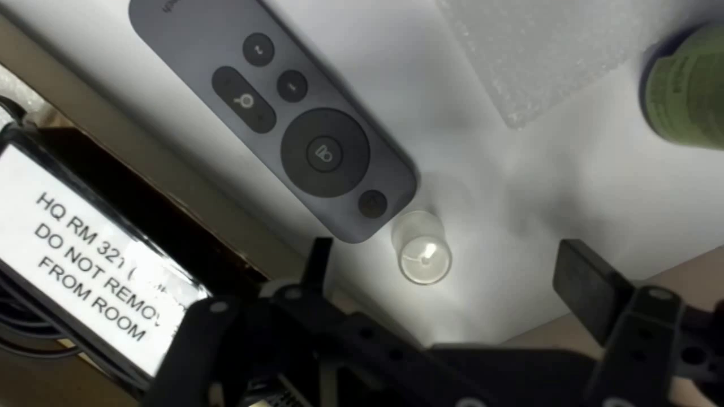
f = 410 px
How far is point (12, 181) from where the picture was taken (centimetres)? Roughly 14.1 cm.
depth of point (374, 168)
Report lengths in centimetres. Roughly 18.2 cm from the viewpoint.
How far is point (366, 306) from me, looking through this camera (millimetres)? 203 mm or so.
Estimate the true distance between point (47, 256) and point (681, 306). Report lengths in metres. Close to 0.199 m.
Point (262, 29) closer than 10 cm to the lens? Nope.
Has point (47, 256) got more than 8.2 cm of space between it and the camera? Yep.
